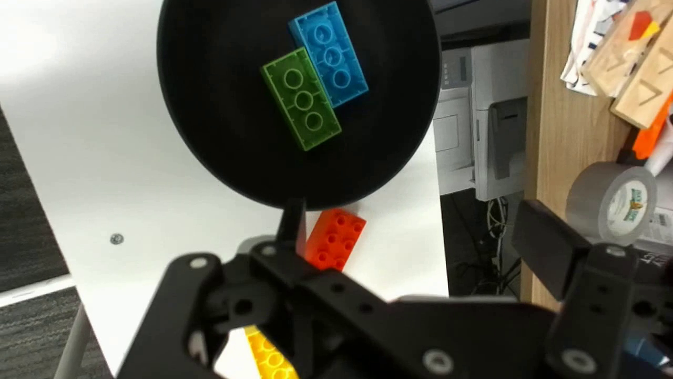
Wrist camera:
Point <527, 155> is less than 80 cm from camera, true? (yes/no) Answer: Yes
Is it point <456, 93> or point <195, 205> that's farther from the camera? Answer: The more distant is point <456, 93>.
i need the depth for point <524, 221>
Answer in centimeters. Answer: I'd estimate 15.2 cm.
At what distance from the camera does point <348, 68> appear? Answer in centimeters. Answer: Its depth is about 27.6 cm.
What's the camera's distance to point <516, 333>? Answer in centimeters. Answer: Point <516, 333> sits about 8.5 cm away.
